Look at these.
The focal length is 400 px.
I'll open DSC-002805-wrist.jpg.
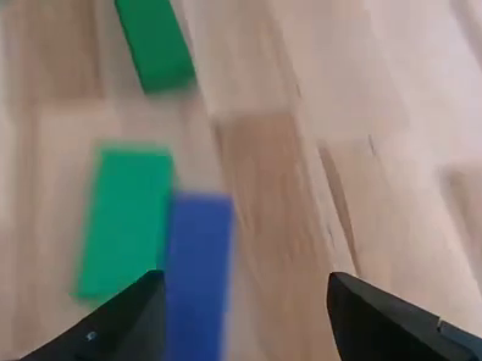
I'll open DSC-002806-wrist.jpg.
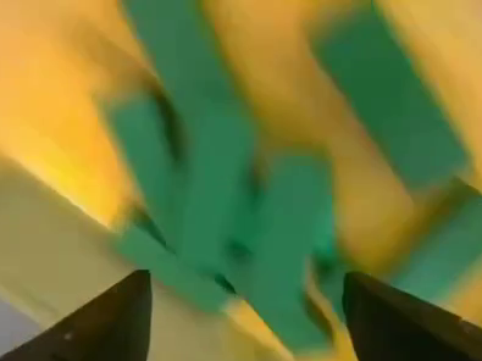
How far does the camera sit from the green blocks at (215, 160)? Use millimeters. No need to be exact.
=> 165
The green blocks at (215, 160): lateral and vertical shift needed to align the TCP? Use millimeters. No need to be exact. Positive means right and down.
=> (-14, -21)
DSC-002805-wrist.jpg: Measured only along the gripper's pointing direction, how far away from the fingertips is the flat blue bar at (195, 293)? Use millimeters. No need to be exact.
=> 28
